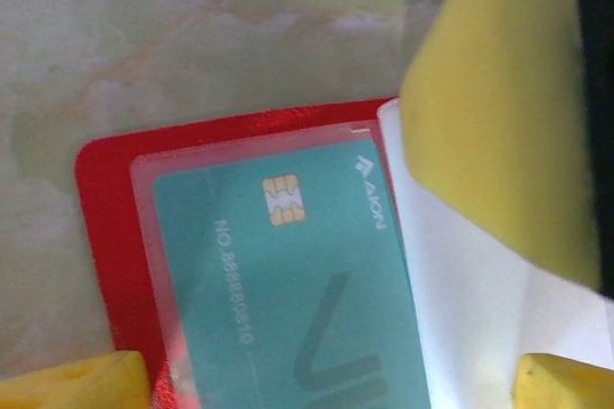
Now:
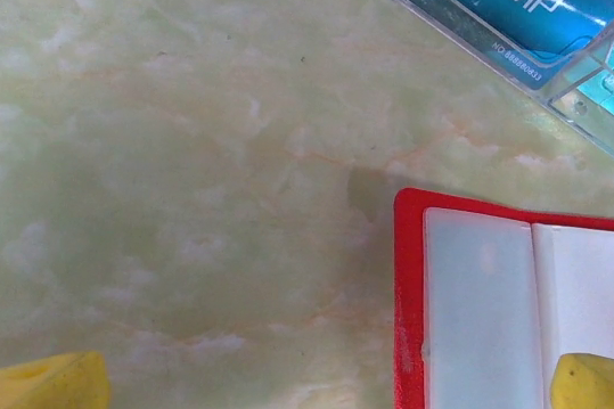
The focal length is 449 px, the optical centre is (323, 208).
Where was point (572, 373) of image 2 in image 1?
on the gripper
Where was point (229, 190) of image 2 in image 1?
out of view
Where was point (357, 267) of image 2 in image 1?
[56, 275]
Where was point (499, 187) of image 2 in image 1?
[306, 78]
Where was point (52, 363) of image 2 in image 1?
on the gripper
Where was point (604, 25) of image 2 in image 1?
out of view
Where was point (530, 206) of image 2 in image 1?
[368, 96]
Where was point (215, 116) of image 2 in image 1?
out of view
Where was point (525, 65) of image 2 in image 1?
out of view
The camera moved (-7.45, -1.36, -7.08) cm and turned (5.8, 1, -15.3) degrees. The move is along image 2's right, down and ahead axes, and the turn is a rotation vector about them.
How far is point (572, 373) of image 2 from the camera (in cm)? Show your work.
Match in image 1: it moves with the camera, so can't triangulate
Estimated depth ≈ 8.7 cm
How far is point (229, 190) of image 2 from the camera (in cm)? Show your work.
Match in image 1: out of view, so can't triangulate
Estimated depth ≈ 15.4 cm
